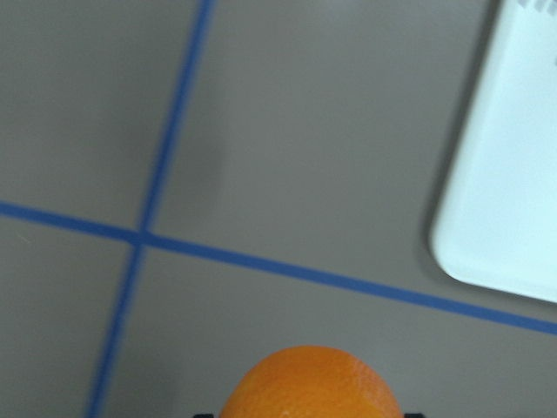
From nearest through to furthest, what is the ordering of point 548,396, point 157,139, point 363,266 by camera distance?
point 157,139, point 363,266, point 548,396

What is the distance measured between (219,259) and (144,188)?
76 millimetres

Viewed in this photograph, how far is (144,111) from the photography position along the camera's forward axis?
293 millimetres

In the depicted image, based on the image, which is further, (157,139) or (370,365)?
(370,365)

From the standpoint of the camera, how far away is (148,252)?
0.302 meters

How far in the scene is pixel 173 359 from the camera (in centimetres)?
30.9

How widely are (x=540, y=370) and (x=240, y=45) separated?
0.358 m

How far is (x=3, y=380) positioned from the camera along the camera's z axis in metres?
0.299

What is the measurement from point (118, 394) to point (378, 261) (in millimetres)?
224

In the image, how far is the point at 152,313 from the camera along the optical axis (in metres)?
0.305

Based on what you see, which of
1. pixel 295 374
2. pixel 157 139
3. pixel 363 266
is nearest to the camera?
pixel 295 374

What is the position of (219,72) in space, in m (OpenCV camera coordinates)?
(-0.043, -0.101, 0.296)

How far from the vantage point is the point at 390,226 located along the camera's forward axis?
316 mm

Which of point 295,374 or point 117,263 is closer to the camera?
point 295,374

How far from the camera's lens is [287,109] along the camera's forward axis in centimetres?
30.3

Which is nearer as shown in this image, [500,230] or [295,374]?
[295,374]

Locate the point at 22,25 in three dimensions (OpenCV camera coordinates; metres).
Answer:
(-0.180, -0.130, 0.281)

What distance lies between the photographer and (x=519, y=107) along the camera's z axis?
1.032 feet

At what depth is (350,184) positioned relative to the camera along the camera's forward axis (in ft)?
1.020

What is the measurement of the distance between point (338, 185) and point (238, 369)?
16.2cm

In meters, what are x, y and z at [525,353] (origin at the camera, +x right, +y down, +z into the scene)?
(0.205, 0.118, 0.336)

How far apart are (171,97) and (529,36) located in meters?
0.277

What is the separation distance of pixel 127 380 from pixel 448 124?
0.314 m
